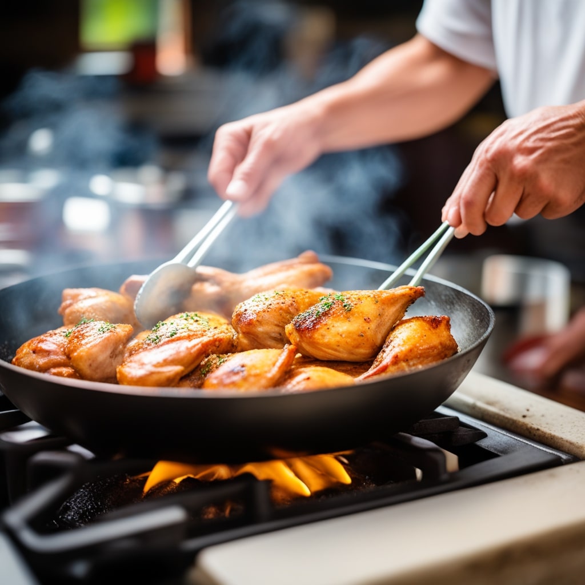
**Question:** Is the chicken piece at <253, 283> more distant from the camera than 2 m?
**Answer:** No.

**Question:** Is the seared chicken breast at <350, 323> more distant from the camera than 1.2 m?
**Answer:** No.

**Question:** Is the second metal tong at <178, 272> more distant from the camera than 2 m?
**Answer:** No.

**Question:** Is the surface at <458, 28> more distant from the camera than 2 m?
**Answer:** No.

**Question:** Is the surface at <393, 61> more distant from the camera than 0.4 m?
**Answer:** Yes.

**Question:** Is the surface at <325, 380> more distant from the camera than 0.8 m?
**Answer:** No.

